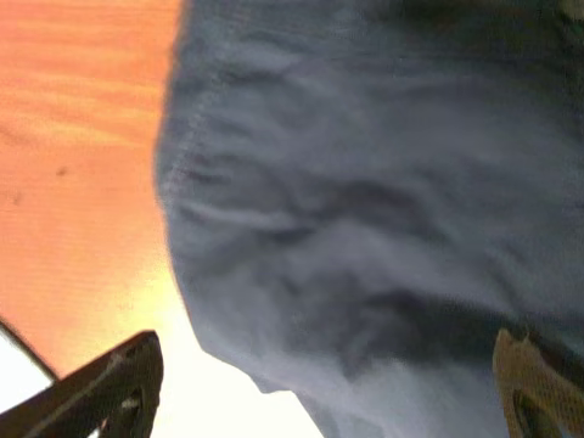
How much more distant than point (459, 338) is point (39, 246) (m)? Roughly 0.088 m.
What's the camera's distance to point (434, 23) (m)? Looks like 0.193 m.
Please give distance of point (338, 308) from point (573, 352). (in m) Around 0.114 m, point to point.
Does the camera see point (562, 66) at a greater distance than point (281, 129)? no
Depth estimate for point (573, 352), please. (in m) I'd estimate 0.177 m.
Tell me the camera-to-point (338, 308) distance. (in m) I'd say 0.198 m.
